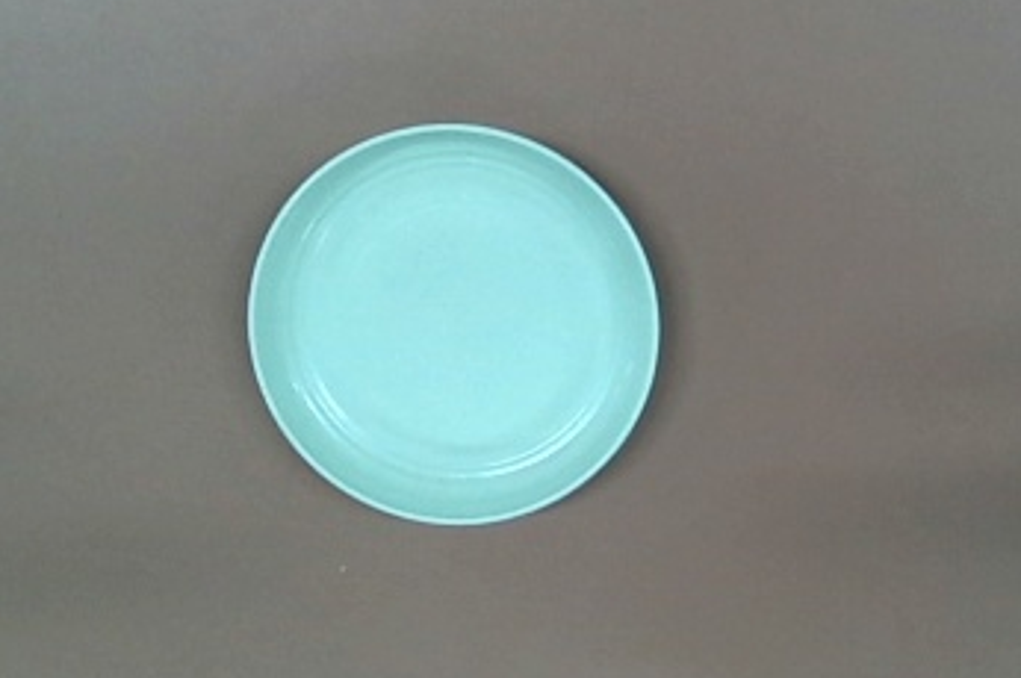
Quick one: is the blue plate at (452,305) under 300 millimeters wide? Yes.
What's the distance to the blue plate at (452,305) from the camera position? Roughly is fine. The estimated depth of the blue plate at (452,305) from the camera is 0.57 meters.
